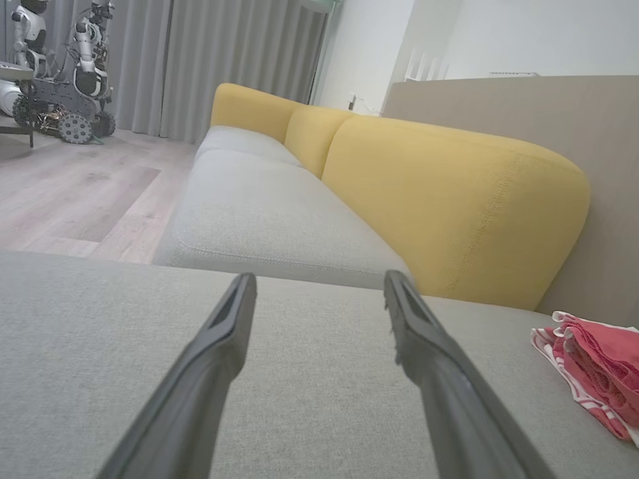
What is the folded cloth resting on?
A grey upholstered seat
Using depth, how far is the garment at <624, 385> from the spot at <164, 51>, in m?
~3.764 meters
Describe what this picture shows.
A gripper's two fingers reach over a grey seat, with a yellow-backed sofa beyond, a folded red and white cloth at the right, and a wheeled robot in the background.
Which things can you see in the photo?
Sofa, folded red cloth, wheeled robot, curtains, gripper fingers
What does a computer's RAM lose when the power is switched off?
The data stored in it
